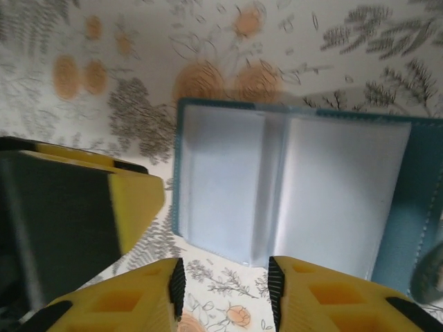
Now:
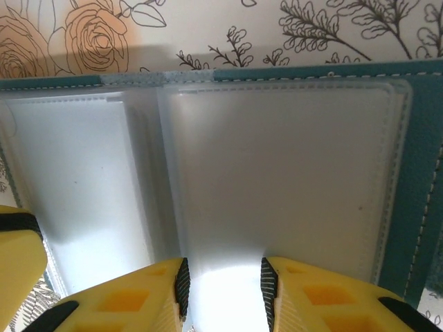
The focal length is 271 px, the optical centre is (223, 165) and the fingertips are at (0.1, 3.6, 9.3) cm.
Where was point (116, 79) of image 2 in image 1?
[262, 105]
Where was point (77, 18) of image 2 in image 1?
[248, 72]
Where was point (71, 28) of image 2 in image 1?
[242, 76]
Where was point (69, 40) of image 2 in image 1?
[238, 82]
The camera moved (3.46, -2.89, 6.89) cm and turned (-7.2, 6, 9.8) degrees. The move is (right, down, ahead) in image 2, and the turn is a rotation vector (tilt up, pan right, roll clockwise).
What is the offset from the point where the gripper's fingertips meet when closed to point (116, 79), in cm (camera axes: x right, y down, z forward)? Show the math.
In image 1: (262, 105)
Lens distortion: small
Corrected for the turn = (262, 105) rotated by (7.2, -6, -9.8) degrees = (220, 65)
Parallax in x = 220 - 116 = 104 px
Pixels from centre = 220 - 223 = -3 px
Depth = (focal length * move right - pixels from centre * move ahead) / parallax = (271 * 3.46 - (-3) * 6.89) / 104 = (937.66 - (-20.67)) / 104 = 958.33 / 104 = 9.2 cm
Right of the camera = (x - centre x) * depth / focal length = (116 - 223) * 9.2 / 271 = -3.6 cm
Down from the camera = (y - centre y) * depth / focal length = (79 - 165) * 9.2 / 271 = -2.9 cm
Offset = (right, down, depth) - fingertips = (-3.6, -2.9, 9.2) - (0.1, 3.6, 9.3) = (-3.7, -6.5, -0.1) cm
Between the fingers? no
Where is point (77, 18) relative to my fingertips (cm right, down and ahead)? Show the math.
In image 1: (248, 72)
Lens distortion: small
Corrected for the turn = (248, 72) rotated by (7.2, -6, -9.8) degrees = (200, 32)
Parallax in x = 200 - 77 = 123 px
Pixels from centre = 200 - 223 = -23 px
Depth = (focal length * move right - pixels from centre * move ahead) / parallax = (271 * 3.46 - (-23) * 6.89) / 123 = (937.66 - (-158.47)) / 123 = 1096.13 / 123 = 8.9 cm
Right of the camera = (x - centre x) * depth / focal length = (77 - 223) * 8.9 / 271 = -4.8 cm
Down from the camera = (y - centre y) * depth / focal length = (18 - 165) * 8.9 / 271 = -4.8 cm
Offset = (right, down, depth) - fingertips = (-4.8, -4.8, 8.9) - (0.1, 3.6, 9.3) = (-4.9, -8.4, -0.4) cm
Between the fingers? no
